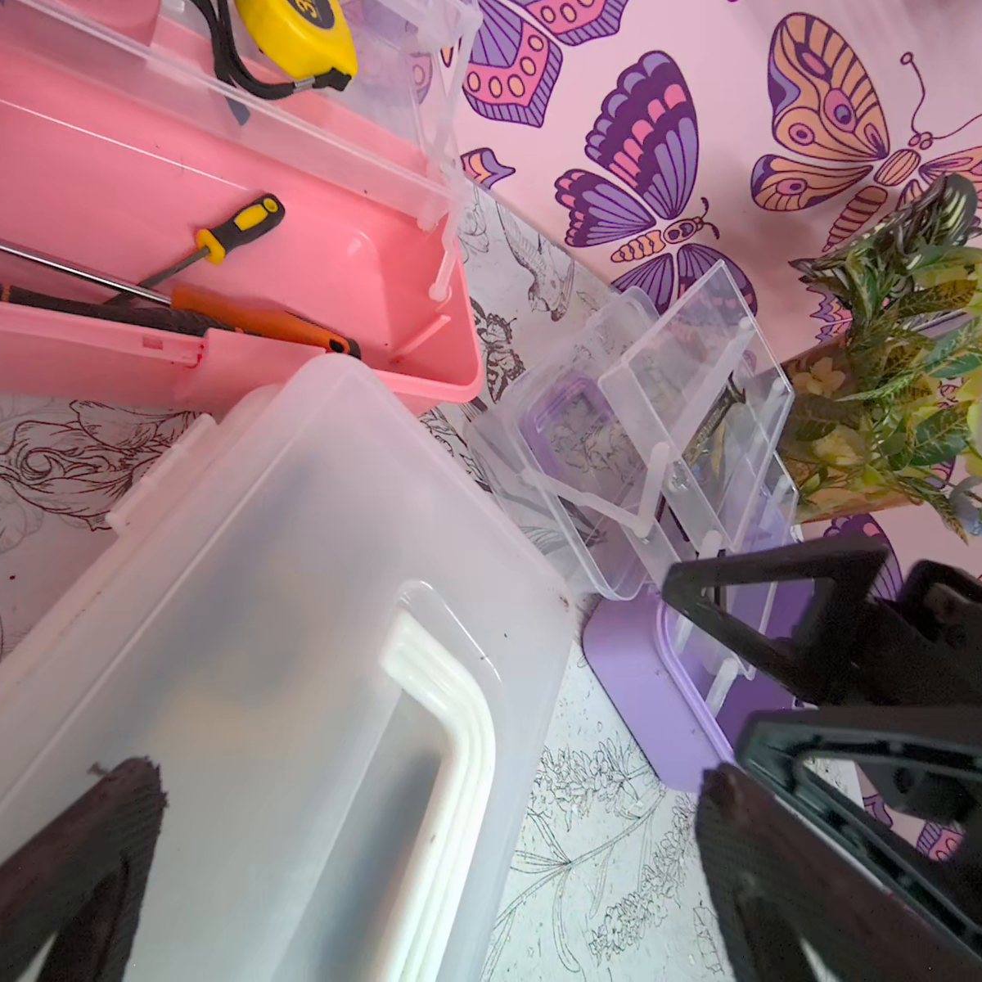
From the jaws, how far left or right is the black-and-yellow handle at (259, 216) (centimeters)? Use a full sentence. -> The left/right gap between the gripper fingers and the black-and-yellow handle at (259, 216) measures 10.1 centimeters left.
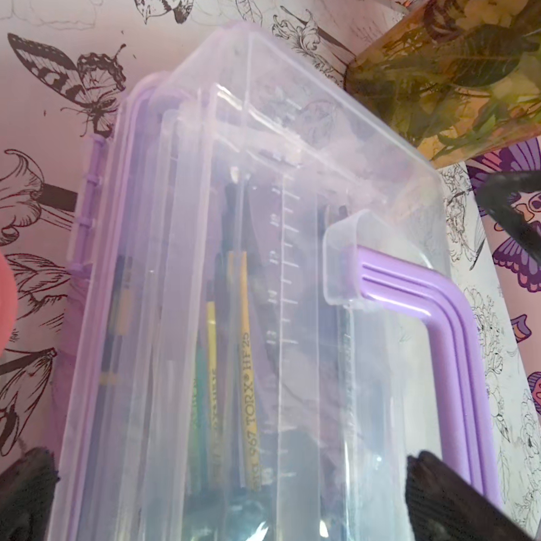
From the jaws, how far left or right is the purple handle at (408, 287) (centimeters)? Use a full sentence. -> The left/right gap between the gripper fingers and the purple handle at (408, 287) measures 6.4 centimeters right.
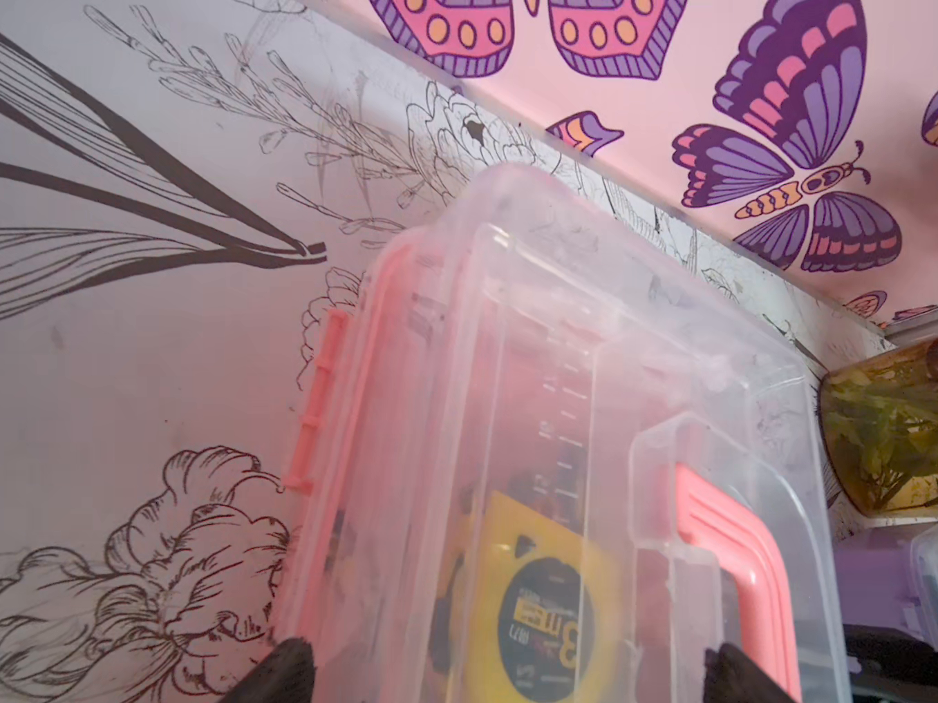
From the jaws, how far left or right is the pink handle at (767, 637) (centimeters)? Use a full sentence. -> The left/right gap between the gripper fingers and the pink handle at (767, 637) measures 7.0 centimeters right.
